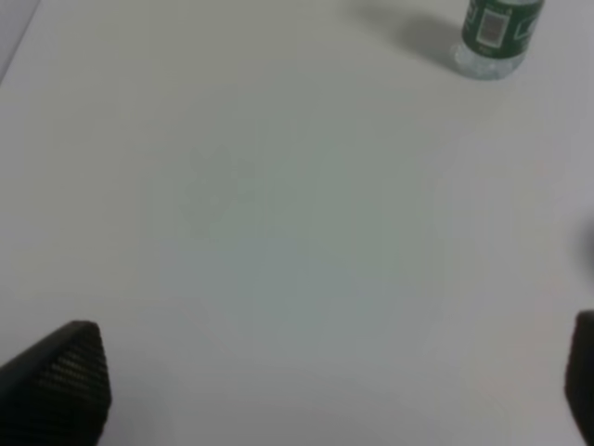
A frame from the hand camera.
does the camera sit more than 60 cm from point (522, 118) no
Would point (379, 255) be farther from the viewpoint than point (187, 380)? yes
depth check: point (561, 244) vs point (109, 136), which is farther point (109, 136)
